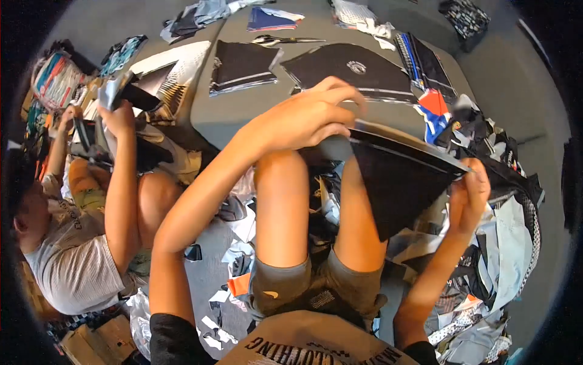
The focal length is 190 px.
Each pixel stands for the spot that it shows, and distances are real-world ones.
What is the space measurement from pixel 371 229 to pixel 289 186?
0.173 meters

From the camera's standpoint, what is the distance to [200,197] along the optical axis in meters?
0.222

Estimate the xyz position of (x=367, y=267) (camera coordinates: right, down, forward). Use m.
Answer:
(0.154, 0.165, 0.332)

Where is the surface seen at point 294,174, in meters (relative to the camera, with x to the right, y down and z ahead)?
(0.005, -0.020, 0.325)

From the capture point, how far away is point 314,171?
0.732 meters

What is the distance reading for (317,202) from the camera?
756 millimetres

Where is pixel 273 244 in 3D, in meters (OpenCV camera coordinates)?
(-0.033, 0.108, 0.335)

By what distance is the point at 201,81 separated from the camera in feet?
1.596

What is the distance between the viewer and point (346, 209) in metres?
0.357

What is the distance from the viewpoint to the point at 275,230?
331 millimetres

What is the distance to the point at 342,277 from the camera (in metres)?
0.364

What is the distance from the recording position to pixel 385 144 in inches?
8.92

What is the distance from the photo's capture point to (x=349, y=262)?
0.352m
